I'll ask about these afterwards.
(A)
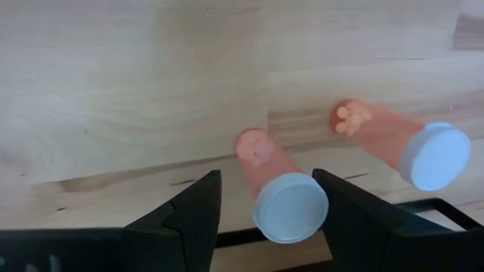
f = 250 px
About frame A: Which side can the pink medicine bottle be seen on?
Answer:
right
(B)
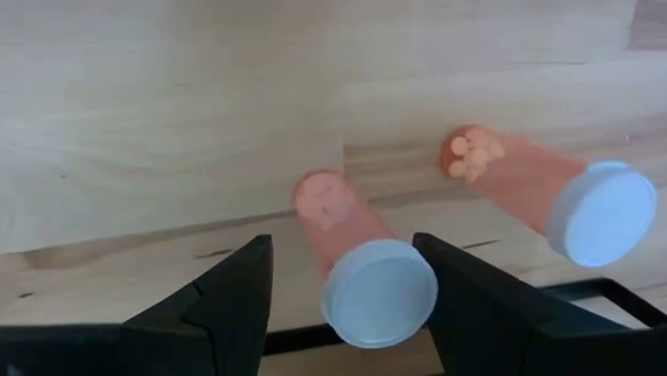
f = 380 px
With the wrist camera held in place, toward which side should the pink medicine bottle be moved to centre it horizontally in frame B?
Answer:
left
